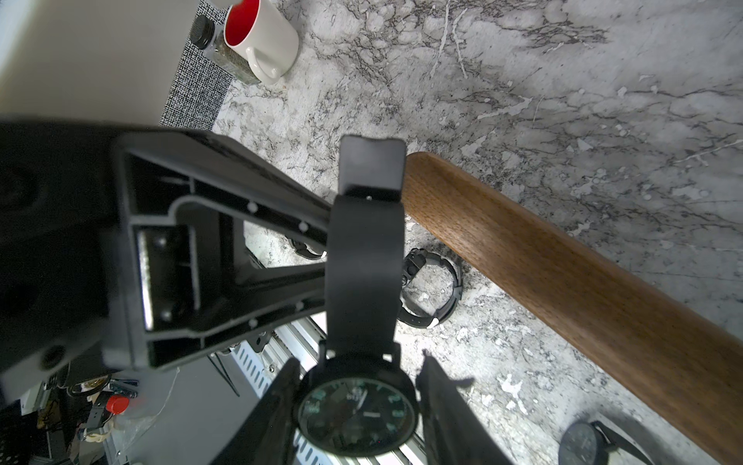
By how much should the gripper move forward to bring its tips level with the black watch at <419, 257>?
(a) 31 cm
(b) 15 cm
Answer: b
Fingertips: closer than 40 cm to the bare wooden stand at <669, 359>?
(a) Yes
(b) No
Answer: a
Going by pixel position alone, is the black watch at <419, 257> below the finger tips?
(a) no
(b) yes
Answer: a
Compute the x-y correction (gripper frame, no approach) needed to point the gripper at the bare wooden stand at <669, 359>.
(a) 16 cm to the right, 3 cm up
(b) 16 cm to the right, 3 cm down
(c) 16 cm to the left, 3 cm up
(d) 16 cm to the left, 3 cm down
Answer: b
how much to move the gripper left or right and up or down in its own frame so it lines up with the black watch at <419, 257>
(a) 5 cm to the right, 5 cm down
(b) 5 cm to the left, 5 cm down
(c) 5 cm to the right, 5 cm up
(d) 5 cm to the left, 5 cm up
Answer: a
